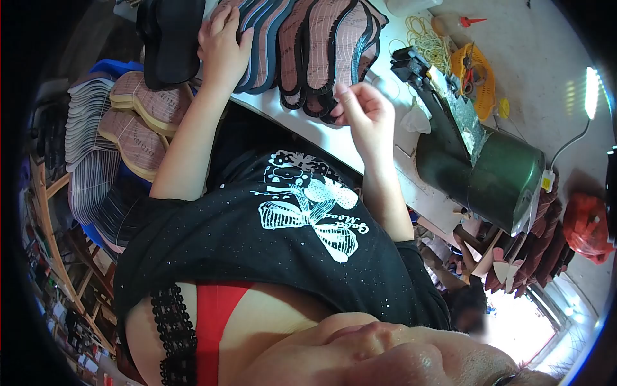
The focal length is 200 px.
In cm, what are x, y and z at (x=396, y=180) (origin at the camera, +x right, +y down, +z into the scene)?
(11.7, -2.8, 28.7)

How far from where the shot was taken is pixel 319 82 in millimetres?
247

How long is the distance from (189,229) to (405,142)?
1.562 feet

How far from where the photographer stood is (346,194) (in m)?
0.292

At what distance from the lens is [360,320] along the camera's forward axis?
96mm

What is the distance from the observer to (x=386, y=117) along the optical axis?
8.85 inches

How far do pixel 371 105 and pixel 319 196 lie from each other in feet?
0.493

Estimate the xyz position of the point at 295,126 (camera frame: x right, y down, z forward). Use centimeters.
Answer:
(-4.9, -14.2, 36.5)

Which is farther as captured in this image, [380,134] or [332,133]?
[332,133]

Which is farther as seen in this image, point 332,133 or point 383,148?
point 332,133

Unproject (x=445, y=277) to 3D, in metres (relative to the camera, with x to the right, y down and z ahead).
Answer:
(1.010, 0.640, 1.270)

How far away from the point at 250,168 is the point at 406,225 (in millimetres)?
300

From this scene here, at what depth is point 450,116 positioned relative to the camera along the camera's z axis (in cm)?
25.1

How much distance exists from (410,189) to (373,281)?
1.295ft

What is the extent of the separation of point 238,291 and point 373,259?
0.500ft

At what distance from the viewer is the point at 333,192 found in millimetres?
293

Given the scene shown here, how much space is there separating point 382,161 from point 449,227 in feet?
2.100

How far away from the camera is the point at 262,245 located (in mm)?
178

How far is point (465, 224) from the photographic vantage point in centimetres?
107.6

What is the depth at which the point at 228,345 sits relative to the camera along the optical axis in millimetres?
106
